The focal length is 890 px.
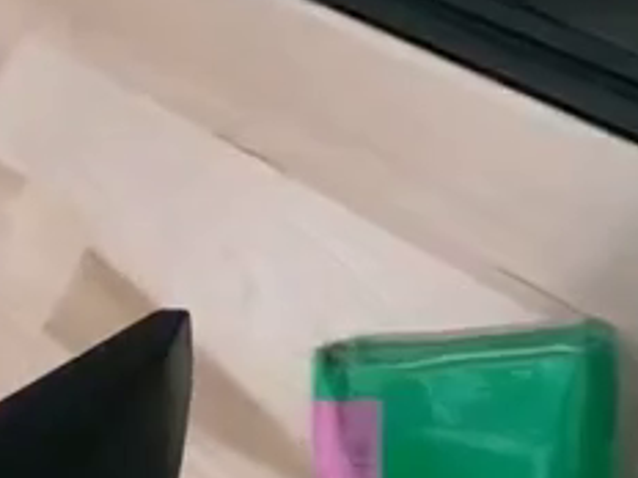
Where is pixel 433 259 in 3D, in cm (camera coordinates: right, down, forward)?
(3.2, 0.6, 24.7)

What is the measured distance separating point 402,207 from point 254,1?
0.284ft

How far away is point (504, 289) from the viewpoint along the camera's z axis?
0.24m

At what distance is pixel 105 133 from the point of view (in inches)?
11.70

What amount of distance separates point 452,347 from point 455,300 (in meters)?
0.12

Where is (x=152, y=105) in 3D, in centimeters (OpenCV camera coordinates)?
(-5.4, -4.4, 29.2)

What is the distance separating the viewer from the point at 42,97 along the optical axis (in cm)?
31.0

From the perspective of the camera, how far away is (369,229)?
0.26m

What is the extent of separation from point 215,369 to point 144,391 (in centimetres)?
18.2

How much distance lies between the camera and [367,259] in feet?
0.84

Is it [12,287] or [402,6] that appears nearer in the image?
[402,6]

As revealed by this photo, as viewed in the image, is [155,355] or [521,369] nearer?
[155,355]

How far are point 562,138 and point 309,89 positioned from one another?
0.08 metres

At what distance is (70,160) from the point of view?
11.85 inches

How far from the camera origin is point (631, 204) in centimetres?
22.9

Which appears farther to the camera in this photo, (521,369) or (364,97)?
(364,97)

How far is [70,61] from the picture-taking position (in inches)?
12.14

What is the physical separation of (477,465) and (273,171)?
0.17 m

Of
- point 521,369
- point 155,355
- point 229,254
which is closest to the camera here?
point 155,355

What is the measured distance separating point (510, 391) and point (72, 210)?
0.21 meters

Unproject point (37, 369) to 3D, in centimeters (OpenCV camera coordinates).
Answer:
(-9.0, 4.2, 29.1)

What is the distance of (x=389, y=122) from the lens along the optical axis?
0.26m

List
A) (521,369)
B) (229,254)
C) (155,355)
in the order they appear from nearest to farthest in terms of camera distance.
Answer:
(155,355), (521,369), (229,254)
